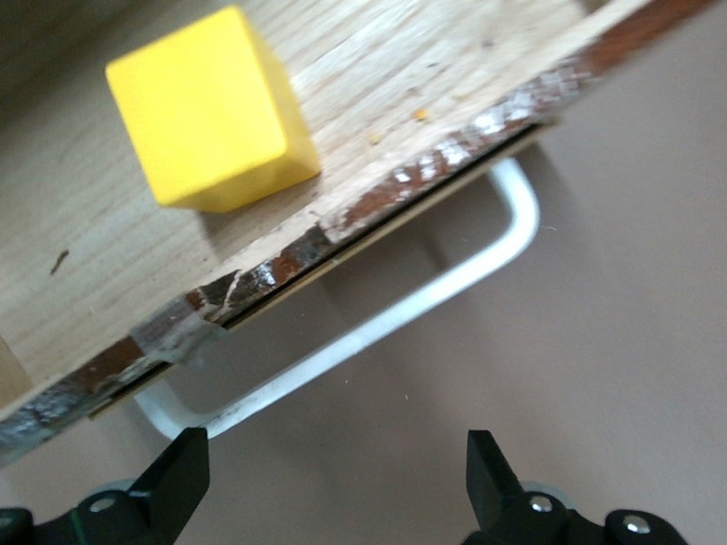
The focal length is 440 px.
**Question:** After mirroring the image horizontally, which of the two has the smaller x coordinate, the handle at x=456, y=279 or the yellow cube at x=209, y=107?
**Answer:** the handle

**Question:** After a horizontal flip of the picture, would the handle at x=456, y=279 sit further to the left or right than the yellow cube at x=209, y=107?
**Answer:** left

